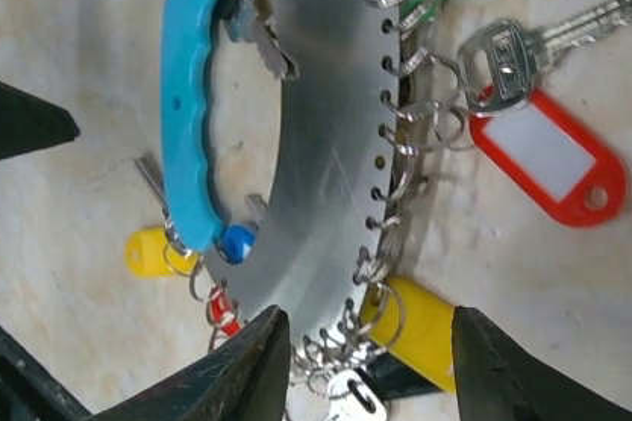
From the camera's view, is the claim 'the silver key at column 356, row 414 is not right of the red-tagged key at column 543, row 147' mistaken?
No.
Sweeping your eyes across the image from right to left, which do you reach first, the red-tagged key at column 543, row 147 or the silver key at column 356, row 414?
The red-tagged key.
If you scatter-plot the objects' pixel coordinates on matplotlib's default y-up axes without inverting them, which of the red-tagged key at column 543, row 147 or the silver key at column 356, row 414 is plotted higher?
The silver key.
Would a line sliding down from the top of the photo reach the silver key at column 356, row 414 before the red-tagged key at column 543, row 147?
No.
